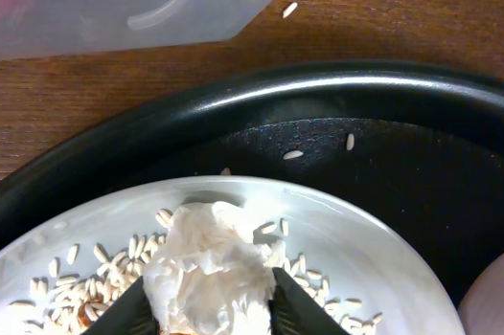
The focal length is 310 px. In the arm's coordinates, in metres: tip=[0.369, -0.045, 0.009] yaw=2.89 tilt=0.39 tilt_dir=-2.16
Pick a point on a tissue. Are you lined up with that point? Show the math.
Tissue: at (201, 238)
Spot straight below the gripper: (214, 283)
Gap right in the picture ≈ -0.005 m
Gap up in the picture ≈ 0.016 m
Picture right, in the arm's axes = (cos(yaw), sin(yaw)) = (cos(2.89), sin(2.89)) = (-0.969, 0.249)
Picture up, in the arm's axes = (-sin(yaw), cos(yaw)) = (-0.249, -0.969)
Move = gap right × picture right + gap up × picture up = -0.005 × (-0.969, 0.249) + 0.016 × (-0.249, -0.969) = (0.001, -0.017) m
Goal = tip + move = (0.369, -0.045) + (0.001, -0.017) = (0.370, -0.062) m
Distance to move = √(0.001² + (-0.017)²) = 0.017 m
Lined up (within 0.02 m)? 0.017 < 0.02, so yes
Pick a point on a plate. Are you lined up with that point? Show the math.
Plate: at (360, 254)
Spot straight below the gripper: (214, 283)
Gap right in the picture ≈ 0.052 m
Gap up in the picture ≈ 0.005 m
Picture right, in the arm's axes = (cos(yaw), sin(yaw)) = (cos(2.89), sin(2.89)) = (-0.969, 0.249)
Picture up, in the arm's axes = (-sin(yaw), cos(yaw)) = (-0.249, -0.969)
Move = gap right × picture right + gap up × picture up = 0.052 × (-0.969, 0.249) + 0.005 × (-0.249, -0.969) = (-0.052, 0.008) m
Goal = tip + move = (0.369, -0.045) + (-0.052, 0.008) = (0.317, -0.037) m
Distance to move = √((-0.052)² + 0.008²) = 0.053 m
Lined up (within 0.02 m)? 0.053 ≥ 0.02, so no
